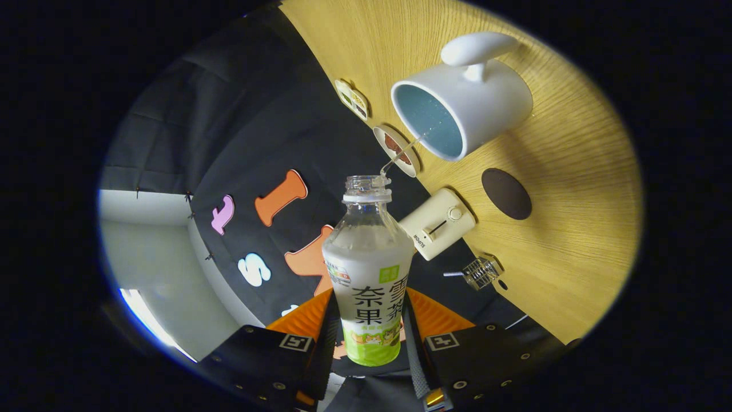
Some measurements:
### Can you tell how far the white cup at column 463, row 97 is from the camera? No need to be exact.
Looks like 7 centimetres.

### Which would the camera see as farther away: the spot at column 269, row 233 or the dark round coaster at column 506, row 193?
The spot at column 269, row 233, by depth.

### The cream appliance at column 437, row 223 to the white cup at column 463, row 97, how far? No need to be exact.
I'd say 32 centimetres.

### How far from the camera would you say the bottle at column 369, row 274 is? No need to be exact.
Depth: 10 centimetres.

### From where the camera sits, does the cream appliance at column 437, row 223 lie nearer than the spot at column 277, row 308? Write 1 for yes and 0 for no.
1

